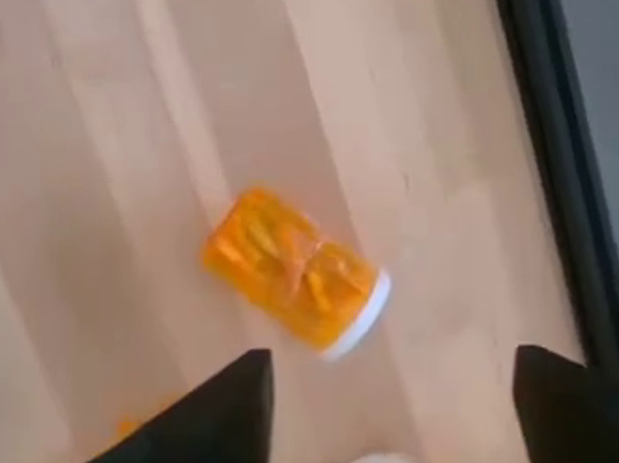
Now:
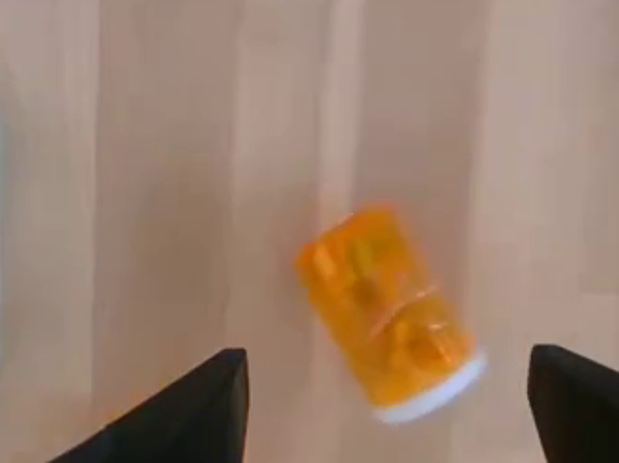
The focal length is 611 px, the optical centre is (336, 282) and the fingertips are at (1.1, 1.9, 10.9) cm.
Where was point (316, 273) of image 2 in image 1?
[226, 261]
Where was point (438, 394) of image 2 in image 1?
[364, 320]
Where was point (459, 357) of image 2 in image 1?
[369, 284]
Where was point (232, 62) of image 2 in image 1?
[76, 107]
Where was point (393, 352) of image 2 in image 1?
[316, 301]
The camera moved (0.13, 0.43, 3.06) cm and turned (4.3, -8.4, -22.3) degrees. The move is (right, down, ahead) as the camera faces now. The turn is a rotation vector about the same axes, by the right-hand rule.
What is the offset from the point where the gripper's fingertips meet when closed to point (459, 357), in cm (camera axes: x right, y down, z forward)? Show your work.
In image 1: (369, 284)
Lens distortion: small
With the camera's turn undone = (369, 284) rotated by (-4.3, 8.4, 22.3) degrees = (446, 360)
Disparity in x = 446 - 459 = -13 px
Pixels from centre = 446 - 336 = 110 px
Depth = (focal length · move right - pixels from centre · move ahead) / disparity = (611 · 0.13 - 110 · 3.06) / (-13) = (79.43 - 336.6) / (-13) = -257.17 / (-13) = 19.8 cm
Right of the camera = (x - centre x) · depth / focal length = (459 - 336) · 19.8 / 611 = 4.0 cm
Down from the camera = (y - centre y) · depth / focal length = (357 - 282) · 19.8 / 611 = 2.4 cm
Offset = (right, down, depth) - fingertips = (4.0, 2.4, 19.8) - (1.1, 1.9, 10.9) = (2.9, 0.5, 8.9) cm
Would the fingertips close on that exact spot? no
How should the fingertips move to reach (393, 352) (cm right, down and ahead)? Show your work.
In image 1: (316, 301)
Lens distortion: small
With the camera's turn undone = (316, 301) rotated by (-4.3, 8.4, 22.3) degrees = (389, 354)
Disparity in x = 389 - 393 = -4 px, too small to triangulate
Depth by eye ≈ 21.0 cm
Right of the camera = (x - centre x) · depth / focal length = (393 - 336) · 21.0 / 611 = 2.0 cm
Down from the camera = (y - centre y) · depth / focal length = (352 - 282) · 21.0 / 611 = 2.4 cm
Offset = (right, down, depth) - fingertips = (2.0, 2.4, 21.0) - (1.1, 1.9, 10.9) = (0.9, 0.5, 10.1) cm
Would the fingertips close on that exact spot? no
